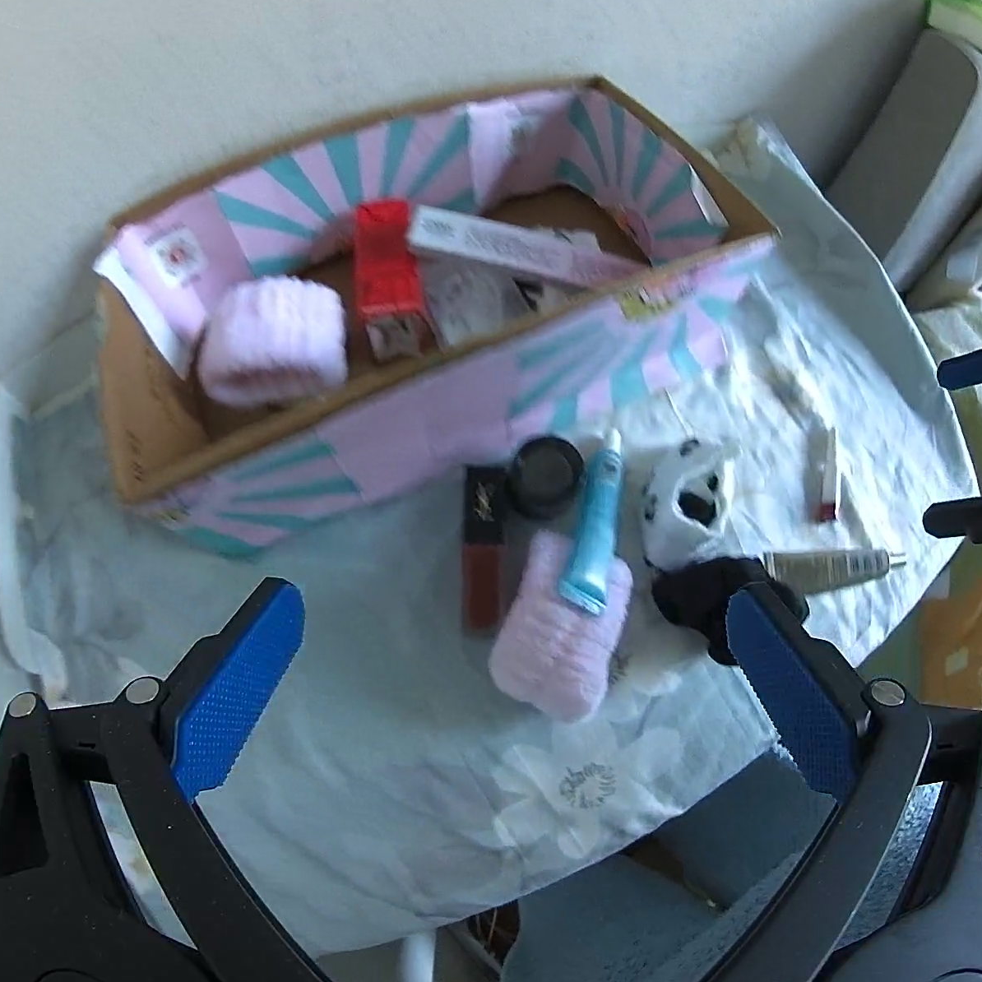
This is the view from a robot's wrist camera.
Sweeping the beige tube at (830, 567) away from the round black compact means moving it which way in the image, right or left?

right

If the black scrunchie slid sideways at a constant speed, which way, left or right, would get it out of the photo later?

left

